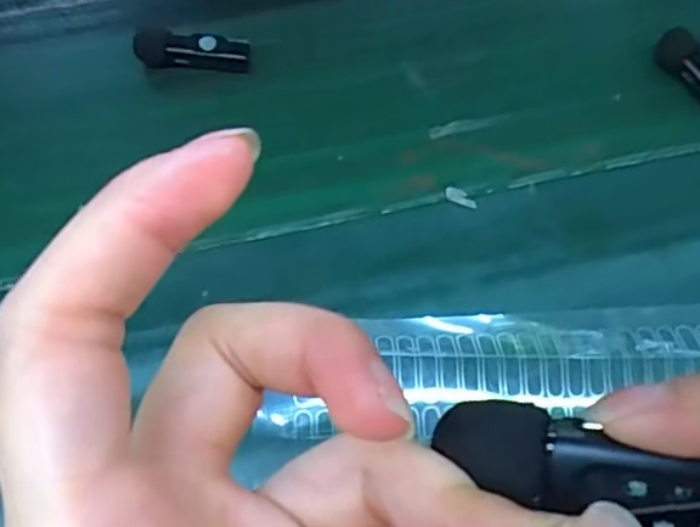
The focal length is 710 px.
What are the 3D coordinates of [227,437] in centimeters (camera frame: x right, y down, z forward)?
(-2.0, 2.9, 11.6)

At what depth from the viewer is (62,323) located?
9.2cm

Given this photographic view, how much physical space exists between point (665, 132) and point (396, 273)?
171mm

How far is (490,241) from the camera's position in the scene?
34.3 centimetres

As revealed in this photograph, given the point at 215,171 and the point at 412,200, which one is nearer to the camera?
the point at 215,171

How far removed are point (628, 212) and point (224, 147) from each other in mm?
301

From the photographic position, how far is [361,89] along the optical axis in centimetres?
40.6

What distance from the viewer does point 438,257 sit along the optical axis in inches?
13.46

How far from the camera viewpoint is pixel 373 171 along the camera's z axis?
378 millimetres

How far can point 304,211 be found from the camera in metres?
0.364

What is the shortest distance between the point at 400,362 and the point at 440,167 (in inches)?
4.80

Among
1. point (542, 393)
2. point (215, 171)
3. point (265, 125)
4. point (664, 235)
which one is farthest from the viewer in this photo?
point (265, 125)

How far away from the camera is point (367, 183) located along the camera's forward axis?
0.374 metres

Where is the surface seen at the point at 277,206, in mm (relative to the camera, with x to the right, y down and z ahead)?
(-37, -29, 364)

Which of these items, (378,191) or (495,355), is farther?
(378,191)

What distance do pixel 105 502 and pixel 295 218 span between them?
0.280 metres

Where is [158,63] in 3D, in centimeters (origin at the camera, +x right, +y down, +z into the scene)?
(-10.9, -11.4, 41.0)

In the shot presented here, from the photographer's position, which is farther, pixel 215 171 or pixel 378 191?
pixel 378 191

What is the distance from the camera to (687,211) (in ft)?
1.186

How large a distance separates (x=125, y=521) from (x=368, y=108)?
1.105 ft

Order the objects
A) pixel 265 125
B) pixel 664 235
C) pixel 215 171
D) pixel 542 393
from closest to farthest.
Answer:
pixel 215 171, pixel 542 393, pixel 664 235, pixel 265 125

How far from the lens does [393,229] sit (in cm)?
35.3

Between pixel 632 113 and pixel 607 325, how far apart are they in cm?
13.5
